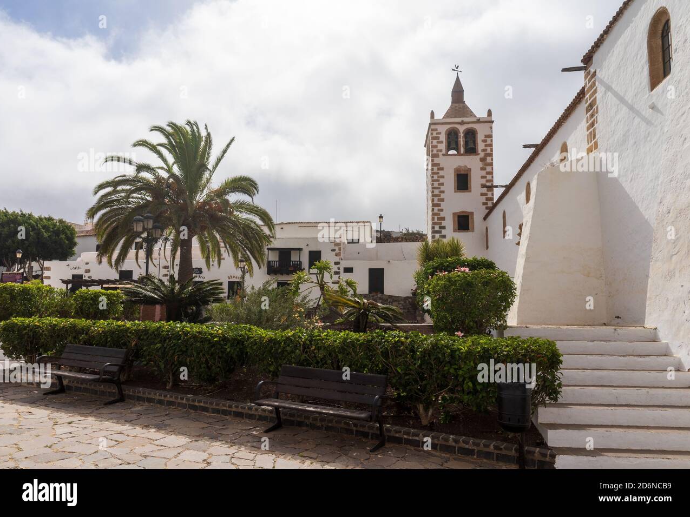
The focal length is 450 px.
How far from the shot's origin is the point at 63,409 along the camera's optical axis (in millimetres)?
5966

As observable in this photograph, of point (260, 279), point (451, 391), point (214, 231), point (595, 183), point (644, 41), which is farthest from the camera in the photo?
point (260, 279)

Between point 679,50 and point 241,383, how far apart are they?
755cm

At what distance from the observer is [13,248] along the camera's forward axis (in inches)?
1306

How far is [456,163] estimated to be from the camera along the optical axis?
895 inches

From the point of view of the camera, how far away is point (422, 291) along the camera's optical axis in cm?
819

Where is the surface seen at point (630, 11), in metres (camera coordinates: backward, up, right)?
(-7.14, 3.97, 4.58)

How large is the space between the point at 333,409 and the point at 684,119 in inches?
219

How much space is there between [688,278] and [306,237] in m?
25.5

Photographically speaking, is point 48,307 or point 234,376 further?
point 48,307

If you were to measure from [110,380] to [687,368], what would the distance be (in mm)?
7327

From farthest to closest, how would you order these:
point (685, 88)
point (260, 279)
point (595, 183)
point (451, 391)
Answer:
point (260, 279)
point (595, 183)
point (685, 88)
point (451, 391)

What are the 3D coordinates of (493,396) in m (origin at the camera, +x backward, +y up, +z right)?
(-4.38, -1.35, 1.46)

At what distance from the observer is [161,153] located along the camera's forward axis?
45.7 ft

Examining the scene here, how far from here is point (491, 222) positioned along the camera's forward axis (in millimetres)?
20439

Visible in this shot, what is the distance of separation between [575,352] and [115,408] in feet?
20.0

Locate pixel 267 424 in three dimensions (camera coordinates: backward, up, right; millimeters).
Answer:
(-5356, -1993, -926)

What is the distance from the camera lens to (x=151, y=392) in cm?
639

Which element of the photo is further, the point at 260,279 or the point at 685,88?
the point at 260,279

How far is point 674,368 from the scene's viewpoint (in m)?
5.16

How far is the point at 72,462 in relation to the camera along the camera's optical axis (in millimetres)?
3960

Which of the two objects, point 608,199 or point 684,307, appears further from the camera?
point 608,199
